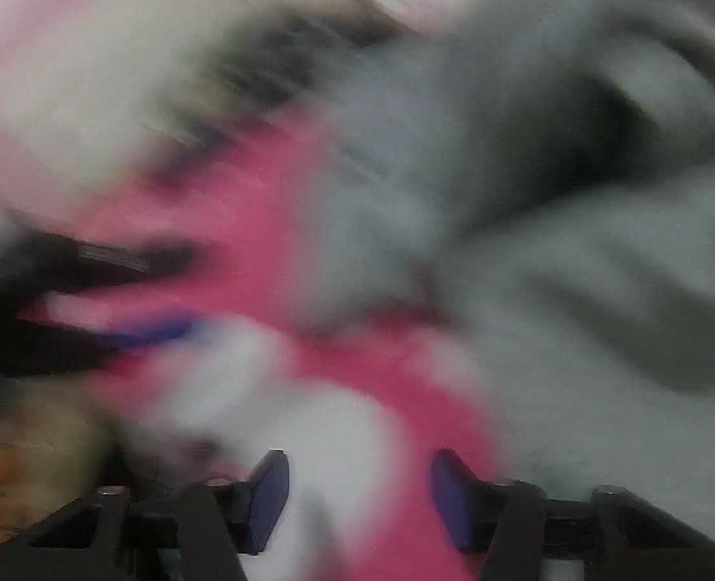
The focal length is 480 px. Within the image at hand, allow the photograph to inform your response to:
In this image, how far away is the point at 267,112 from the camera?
0.601m

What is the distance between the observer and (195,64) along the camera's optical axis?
3.413 ft

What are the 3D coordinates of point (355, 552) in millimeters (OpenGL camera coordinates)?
(-1, -108, -180)

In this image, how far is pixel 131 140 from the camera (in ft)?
3.236

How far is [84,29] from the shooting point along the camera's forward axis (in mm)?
911

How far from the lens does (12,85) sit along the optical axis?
2.751ft

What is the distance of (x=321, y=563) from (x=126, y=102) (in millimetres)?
1100

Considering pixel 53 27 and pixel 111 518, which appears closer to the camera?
pixel 111 518

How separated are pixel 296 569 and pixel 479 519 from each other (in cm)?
13.9

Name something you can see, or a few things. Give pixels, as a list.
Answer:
- grey garment (658,239)

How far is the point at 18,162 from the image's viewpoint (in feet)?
2.835

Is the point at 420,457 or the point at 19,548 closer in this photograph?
the point at 19,548

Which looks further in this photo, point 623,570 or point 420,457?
point 420,457

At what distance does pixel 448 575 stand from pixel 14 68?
126.1cm

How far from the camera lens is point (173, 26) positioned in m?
1.011

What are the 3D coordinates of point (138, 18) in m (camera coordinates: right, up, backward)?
(-0.536, 0.692, -0.971)

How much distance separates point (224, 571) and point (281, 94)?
0.629m

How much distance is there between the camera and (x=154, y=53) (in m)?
0.995
